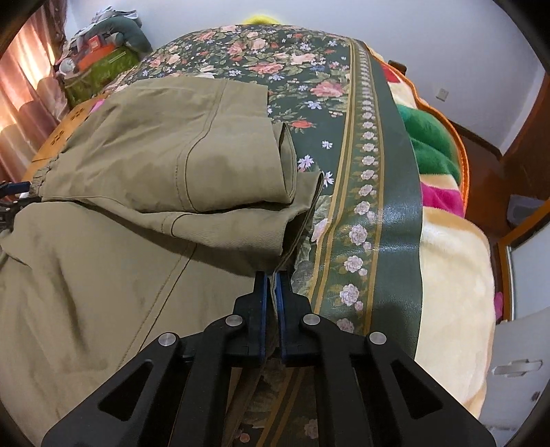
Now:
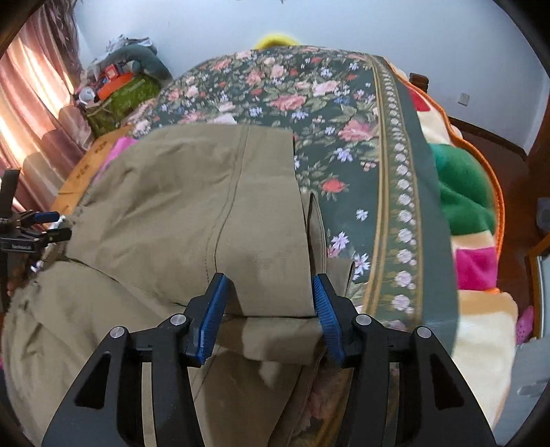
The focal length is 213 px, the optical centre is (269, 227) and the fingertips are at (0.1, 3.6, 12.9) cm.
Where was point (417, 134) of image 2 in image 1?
[386, 96]
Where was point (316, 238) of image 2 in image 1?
[287, 156]
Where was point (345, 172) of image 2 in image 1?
[314, 116]
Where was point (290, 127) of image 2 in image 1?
[266, 85]
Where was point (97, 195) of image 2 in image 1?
[75, 139]
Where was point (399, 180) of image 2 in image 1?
[364, 122]
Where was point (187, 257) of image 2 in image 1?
[159, 167]
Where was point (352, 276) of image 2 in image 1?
[320, 184]
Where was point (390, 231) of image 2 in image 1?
[354, 158]
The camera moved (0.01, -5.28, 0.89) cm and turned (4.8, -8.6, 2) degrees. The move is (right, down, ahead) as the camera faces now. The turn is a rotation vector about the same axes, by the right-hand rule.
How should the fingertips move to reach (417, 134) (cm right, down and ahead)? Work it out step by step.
Match in image 1: (386, 96)
Lens distortion: too large to triangulate
Estimated depth ≈ 20.6 cm
Right of the camera ≈ 19.2 cm
Down from the camera ≈ -12.1 cm
Offset = (right, down, depth) − fingertips = (19.2, -12.1, 20.6) − (0.1, 3.6, 12.9) = (19.1, -15.7, 7.7) cm
Between the fingers? no
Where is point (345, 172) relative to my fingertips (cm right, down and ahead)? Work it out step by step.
Match in image 1: (314, 116)
Lens distortion: too large to triangulate
Estimated depth ≈ 20.3 cm
Right of the camera ≈ 7.8 cm
Down from the camera ≈ -5.7 cm
Offset = (right, down, depth) − fingertips = (7.8, -5.7, 20.3) − (0.1, 3.6, 12.9) = (7.7, -9.3, 7.4) cm
Between the fingers? no
